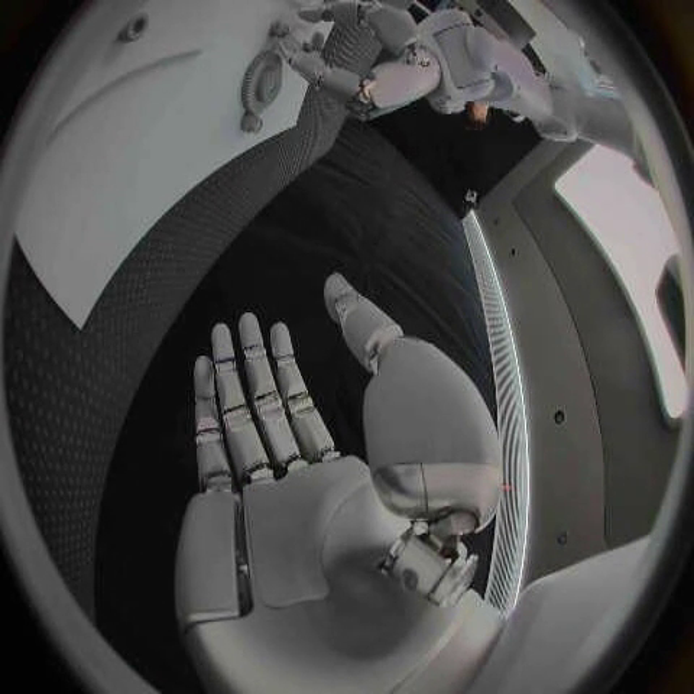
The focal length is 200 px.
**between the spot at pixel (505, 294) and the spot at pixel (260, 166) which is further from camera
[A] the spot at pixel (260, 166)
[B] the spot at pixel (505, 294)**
B

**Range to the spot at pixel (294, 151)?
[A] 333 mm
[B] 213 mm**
A

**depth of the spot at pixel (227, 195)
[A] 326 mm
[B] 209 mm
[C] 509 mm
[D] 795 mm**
B

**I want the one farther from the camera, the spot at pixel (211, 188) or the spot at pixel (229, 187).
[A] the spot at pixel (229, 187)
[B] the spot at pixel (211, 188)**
A

